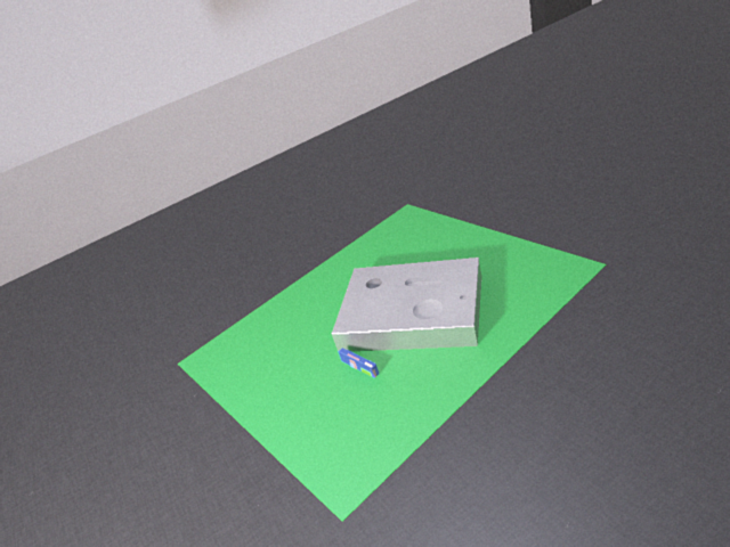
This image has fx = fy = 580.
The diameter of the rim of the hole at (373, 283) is 20 mm.
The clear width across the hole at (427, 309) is 32 mm.
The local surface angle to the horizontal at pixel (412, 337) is 90°.
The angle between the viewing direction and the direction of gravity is 56°.
